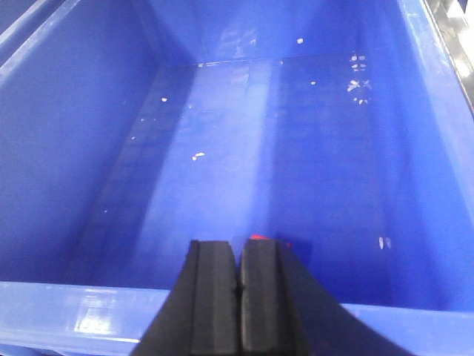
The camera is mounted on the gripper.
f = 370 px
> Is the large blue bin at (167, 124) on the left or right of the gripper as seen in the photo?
Left
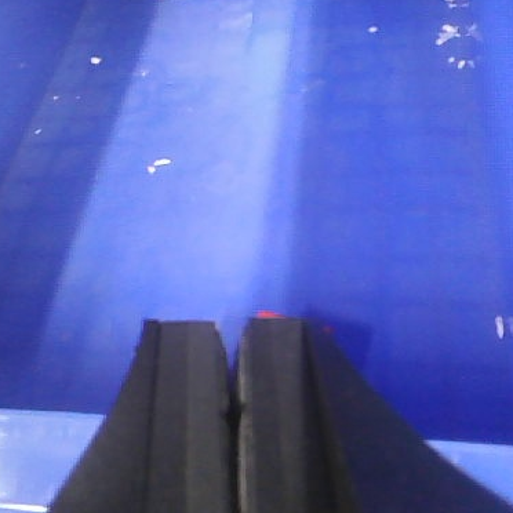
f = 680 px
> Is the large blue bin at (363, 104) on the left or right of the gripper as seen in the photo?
Right
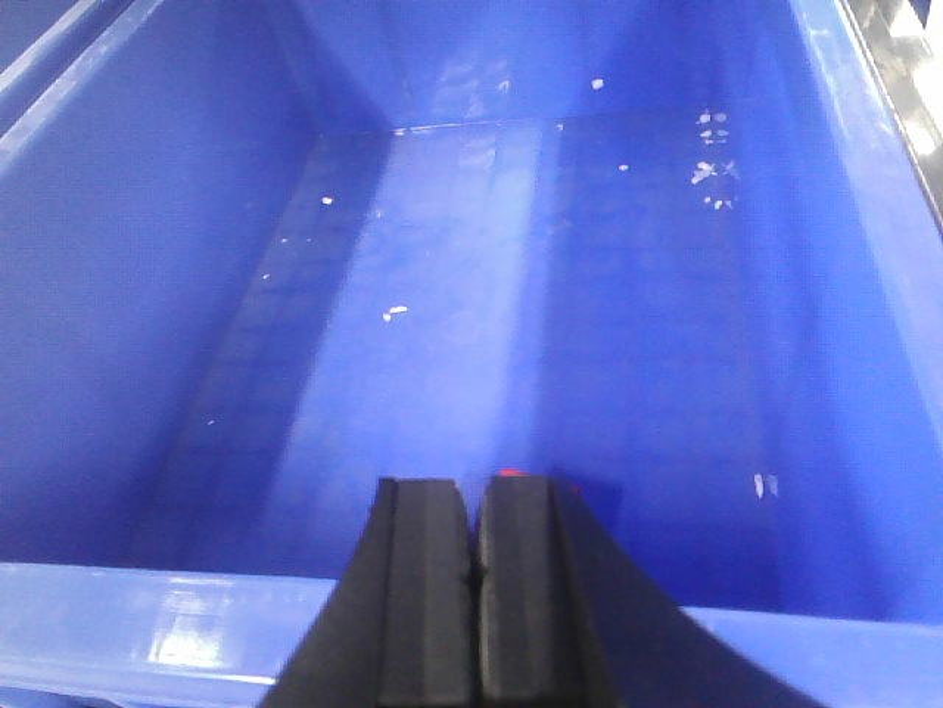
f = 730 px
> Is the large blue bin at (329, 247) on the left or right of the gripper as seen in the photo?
Left
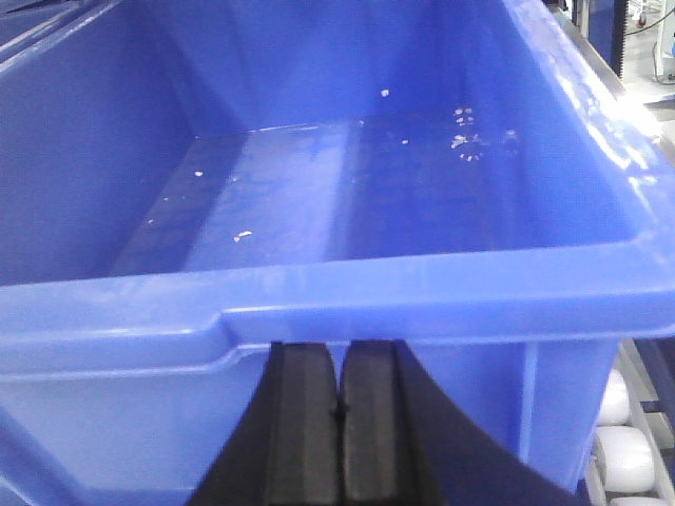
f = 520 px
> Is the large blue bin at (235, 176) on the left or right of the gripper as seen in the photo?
Left
